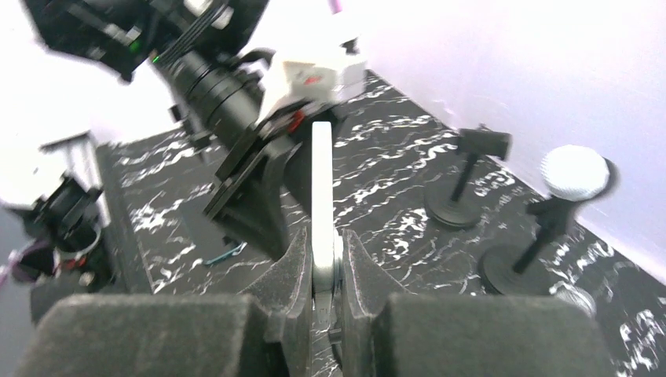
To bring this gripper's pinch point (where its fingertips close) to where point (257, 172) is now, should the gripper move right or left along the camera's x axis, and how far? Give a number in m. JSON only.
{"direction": "left", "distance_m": 0.053}

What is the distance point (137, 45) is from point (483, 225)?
587 mm

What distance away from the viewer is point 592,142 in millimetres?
571

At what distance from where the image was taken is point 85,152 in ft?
2.41

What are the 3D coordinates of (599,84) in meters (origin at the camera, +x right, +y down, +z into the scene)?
(0.422, -0.171, 0.531)

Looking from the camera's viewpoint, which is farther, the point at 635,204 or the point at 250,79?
the point at 635,204

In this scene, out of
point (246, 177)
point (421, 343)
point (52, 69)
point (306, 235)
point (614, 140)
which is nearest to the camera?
point (421, 343)

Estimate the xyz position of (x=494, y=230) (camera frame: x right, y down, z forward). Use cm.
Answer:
(29.2, 7.0, 61.4)

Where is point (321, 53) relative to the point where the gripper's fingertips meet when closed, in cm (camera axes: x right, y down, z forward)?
(-0.6, -10.3, 5.5)

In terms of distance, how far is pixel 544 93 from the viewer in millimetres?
608

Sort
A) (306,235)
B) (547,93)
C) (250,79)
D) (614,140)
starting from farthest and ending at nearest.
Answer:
1. (547,93)
2. (614,140)
3. (250,79)
4. (306,235)

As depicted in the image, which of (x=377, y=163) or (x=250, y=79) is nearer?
(x=250, y=79)

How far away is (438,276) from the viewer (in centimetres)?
55.1

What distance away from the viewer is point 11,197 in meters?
0.44

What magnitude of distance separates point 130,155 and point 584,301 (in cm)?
86.2

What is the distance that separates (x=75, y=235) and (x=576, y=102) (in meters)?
0.84

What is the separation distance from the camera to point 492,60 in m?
0.67

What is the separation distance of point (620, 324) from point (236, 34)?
25.32 inches

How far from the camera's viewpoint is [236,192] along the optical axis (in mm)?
259

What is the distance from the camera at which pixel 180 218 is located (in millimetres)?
616

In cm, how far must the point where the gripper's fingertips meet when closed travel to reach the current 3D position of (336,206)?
49.5

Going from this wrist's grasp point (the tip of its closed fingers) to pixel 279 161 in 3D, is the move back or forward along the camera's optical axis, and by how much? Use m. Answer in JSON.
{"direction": "forward", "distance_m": 0.078}

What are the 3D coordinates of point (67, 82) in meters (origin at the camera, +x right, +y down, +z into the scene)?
(-0.540, -0.222, 0.680)

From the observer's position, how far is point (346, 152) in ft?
2.46

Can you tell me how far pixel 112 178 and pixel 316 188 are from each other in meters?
0.72

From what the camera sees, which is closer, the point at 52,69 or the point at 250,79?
the point at 250,79

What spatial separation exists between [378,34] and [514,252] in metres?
0.66
